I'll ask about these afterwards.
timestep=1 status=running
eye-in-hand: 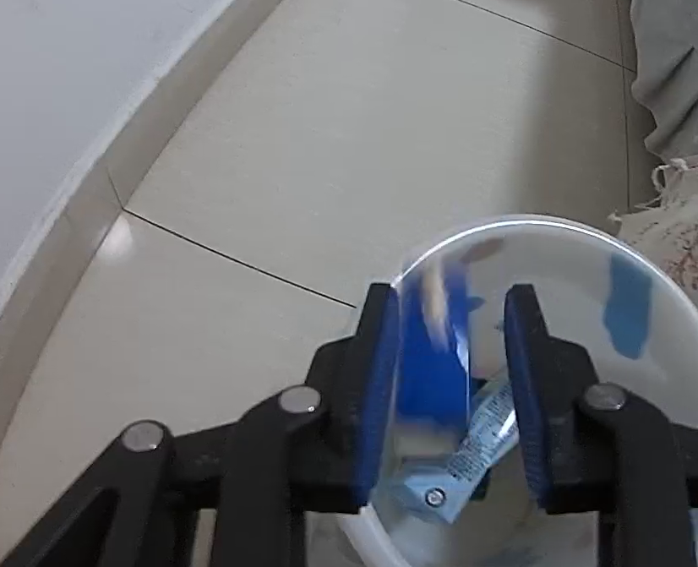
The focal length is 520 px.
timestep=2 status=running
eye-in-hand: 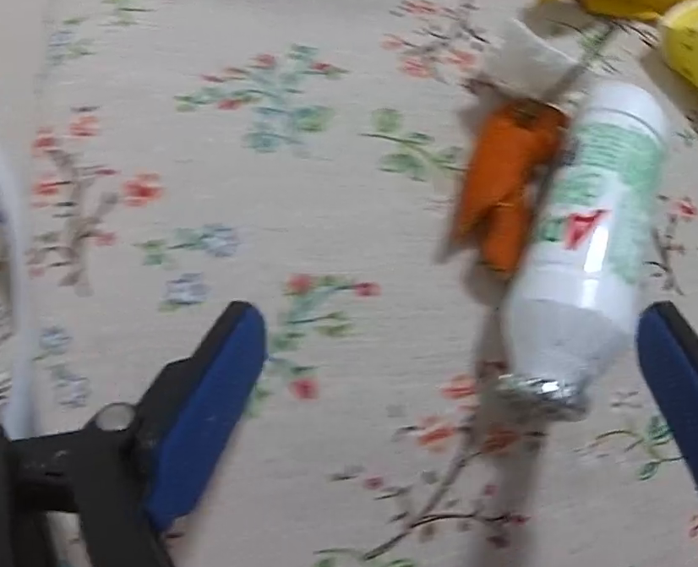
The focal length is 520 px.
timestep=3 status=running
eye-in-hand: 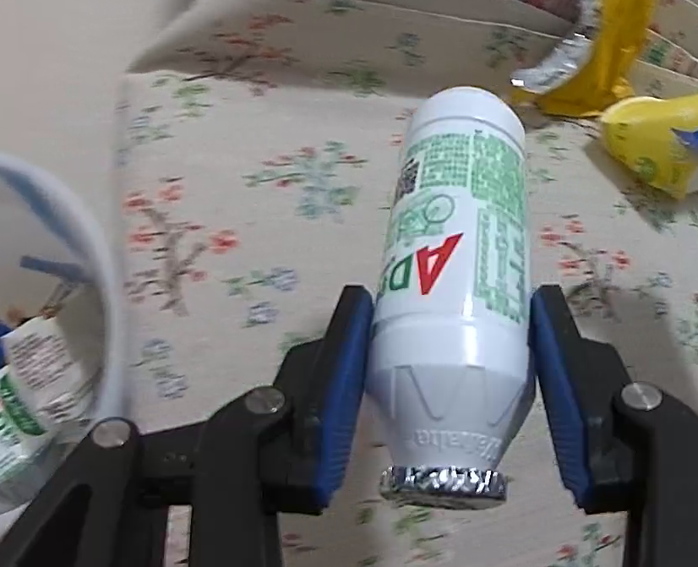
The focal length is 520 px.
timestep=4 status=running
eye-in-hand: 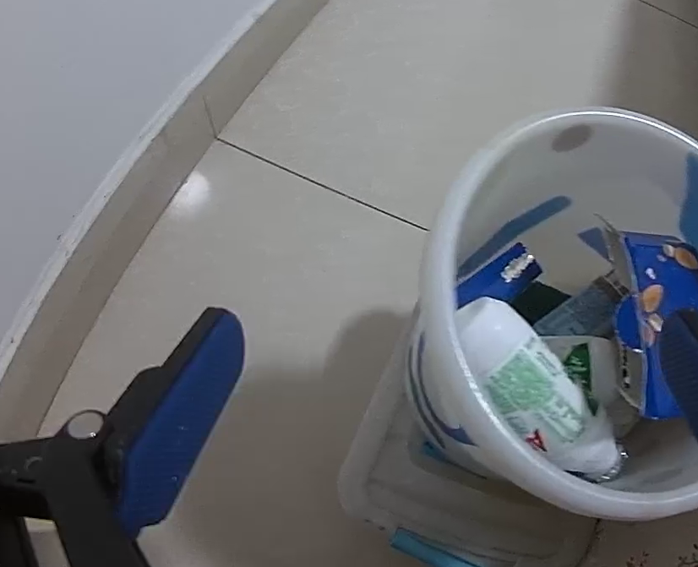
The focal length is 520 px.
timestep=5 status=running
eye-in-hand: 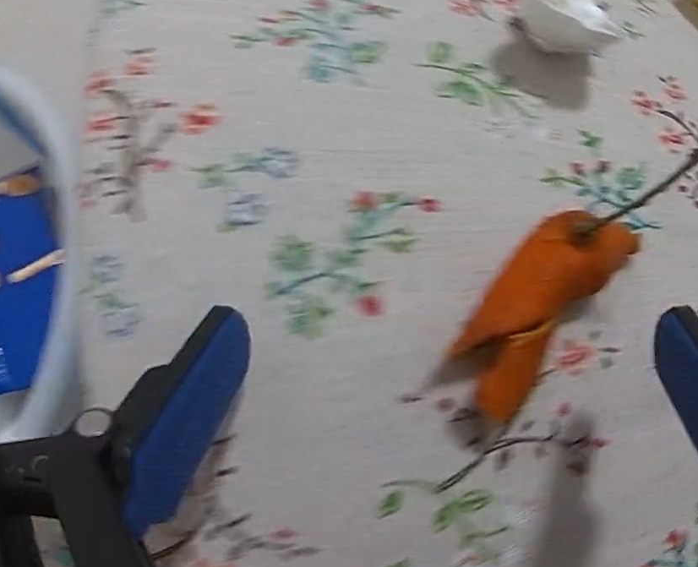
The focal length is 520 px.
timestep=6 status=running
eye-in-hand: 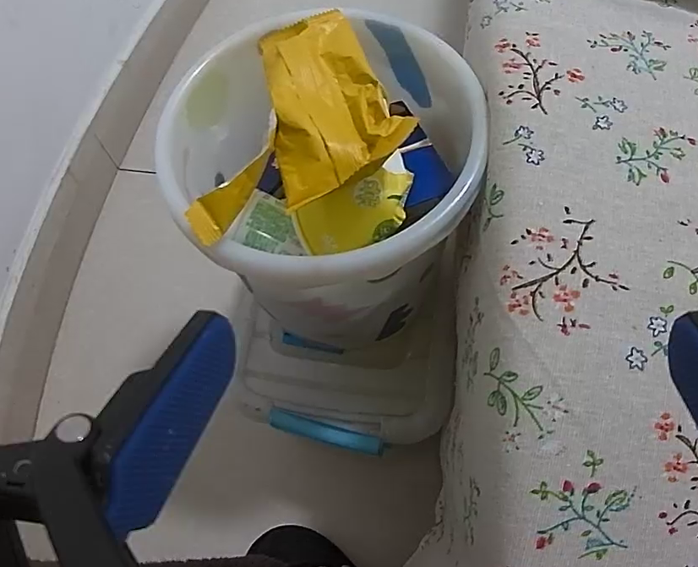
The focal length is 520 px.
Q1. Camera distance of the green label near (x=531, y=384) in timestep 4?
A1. Estimated at 21.6 centimetres.

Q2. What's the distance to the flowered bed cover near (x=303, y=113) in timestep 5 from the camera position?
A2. 15.5 centimetres or so.

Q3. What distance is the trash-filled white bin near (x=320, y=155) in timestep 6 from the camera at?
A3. Approximately 23.7 centimetres.

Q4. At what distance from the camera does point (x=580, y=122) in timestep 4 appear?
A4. Depth: 21.5 centimetres.

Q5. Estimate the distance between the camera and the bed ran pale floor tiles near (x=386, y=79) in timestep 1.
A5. Roughly 67.2 centimetres from the viewpoint.

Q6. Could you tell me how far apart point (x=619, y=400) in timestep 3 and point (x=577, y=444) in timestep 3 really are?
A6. Somewhere around 1.0 centimetres.

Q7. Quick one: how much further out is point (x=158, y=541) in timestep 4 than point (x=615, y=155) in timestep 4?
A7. Roughly 18.8 centimetres.

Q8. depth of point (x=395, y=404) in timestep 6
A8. Close to 38.6 centimetres.

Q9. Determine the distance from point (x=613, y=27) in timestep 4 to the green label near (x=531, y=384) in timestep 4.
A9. Straight line: 71.7 centimetres.

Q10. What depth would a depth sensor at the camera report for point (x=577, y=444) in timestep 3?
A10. The camera is 7.4 centimetres from point (x=577, y=444) in timestep 3.

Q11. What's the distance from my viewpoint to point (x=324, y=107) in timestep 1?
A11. Maybe 63.5 centimetres.

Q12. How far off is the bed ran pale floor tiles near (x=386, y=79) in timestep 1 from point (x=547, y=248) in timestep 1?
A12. I'd say 51.7 centimetres.

